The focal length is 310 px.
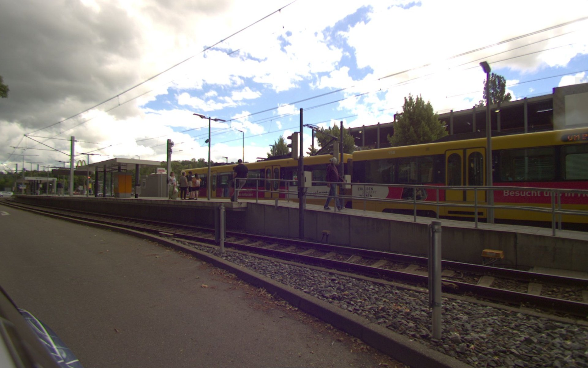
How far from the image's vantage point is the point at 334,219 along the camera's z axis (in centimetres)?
913

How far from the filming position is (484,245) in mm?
6563

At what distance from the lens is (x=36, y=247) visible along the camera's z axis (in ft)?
26.7

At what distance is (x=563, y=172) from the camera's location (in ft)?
37.9

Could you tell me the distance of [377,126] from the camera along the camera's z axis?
142 feet

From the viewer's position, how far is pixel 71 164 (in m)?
34.9

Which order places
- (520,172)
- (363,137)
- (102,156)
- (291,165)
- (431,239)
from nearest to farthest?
(431,239) < (520,172) < (291,165) < (102,156) < (363,137)

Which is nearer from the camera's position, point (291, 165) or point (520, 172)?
point (520, 172)

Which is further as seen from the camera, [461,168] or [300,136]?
[461,168]

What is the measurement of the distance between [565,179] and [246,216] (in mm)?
10864

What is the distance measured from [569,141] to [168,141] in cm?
3231

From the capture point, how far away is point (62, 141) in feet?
113

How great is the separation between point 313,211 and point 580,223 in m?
8.38

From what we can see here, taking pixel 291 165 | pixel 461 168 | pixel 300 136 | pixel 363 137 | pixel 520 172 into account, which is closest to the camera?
pixel 300 136

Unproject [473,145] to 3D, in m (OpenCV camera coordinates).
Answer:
(7.11, -1.40, 11.78)

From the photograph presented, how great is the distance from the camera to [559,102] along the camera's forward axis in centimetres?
2983

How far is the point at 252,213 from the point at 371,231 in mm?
4878

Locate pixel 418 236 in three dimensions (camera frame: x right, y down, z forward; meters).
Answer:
(3.17, 1.27, 7.51)

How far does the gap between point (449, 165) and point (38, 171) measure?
80.7m

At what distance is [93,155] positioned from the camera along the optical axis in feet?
101

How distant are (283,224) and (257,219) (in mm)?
1362

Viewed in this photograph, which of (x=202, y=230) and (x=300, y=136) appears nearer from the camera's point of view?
(x=300, y=136)

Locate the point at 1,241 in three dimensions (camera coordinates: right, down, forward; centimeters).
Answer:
(-872, 172, 927)
